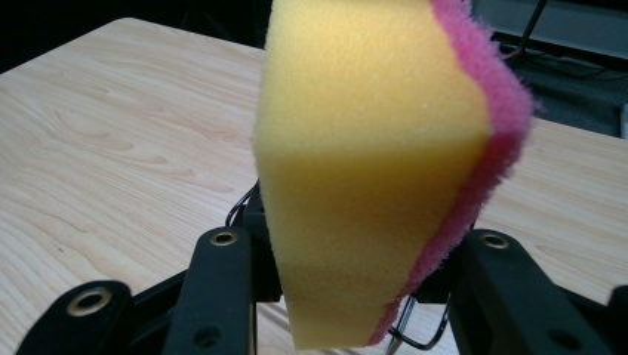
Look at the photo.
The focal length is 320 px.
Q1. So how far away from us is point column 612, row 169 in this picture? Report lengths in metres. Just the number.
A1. 0.302

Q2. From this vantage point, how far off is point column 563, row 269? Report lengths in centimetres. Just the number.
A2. 23.8

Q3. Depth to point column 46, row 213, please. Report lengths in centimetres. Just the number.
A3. 28.8

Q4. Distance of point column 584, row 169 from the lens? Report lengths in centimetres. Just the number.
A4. 30.3

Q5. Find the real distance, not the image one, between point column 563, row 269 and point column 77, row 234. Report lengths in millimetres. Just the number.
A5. 390

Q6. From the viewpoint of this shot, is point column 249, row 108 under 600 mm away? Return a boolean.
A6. True

